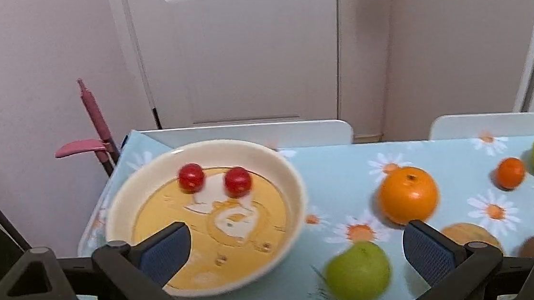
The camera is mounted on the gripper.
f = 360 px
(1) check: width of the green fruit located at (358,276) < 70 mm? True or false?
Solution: True.
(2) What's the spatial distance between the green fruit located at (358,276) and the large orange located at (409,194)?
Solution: Estimated: 103 mm.
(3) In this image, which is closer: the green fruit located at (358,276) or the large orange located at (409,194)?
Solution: The green fruit is the nearer one.
